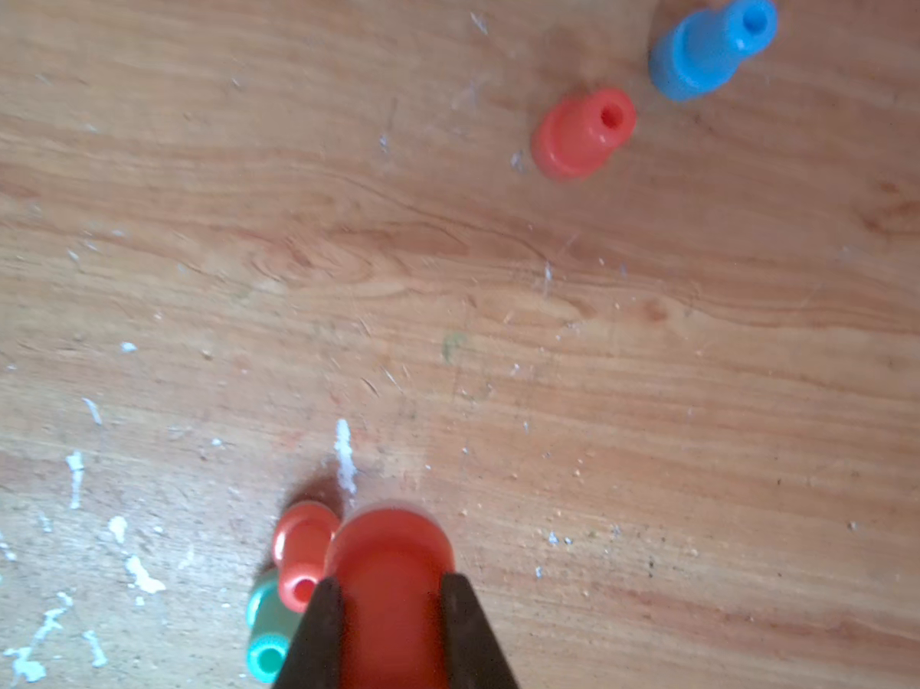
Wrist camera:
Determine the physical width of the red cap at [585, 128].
1.0 in
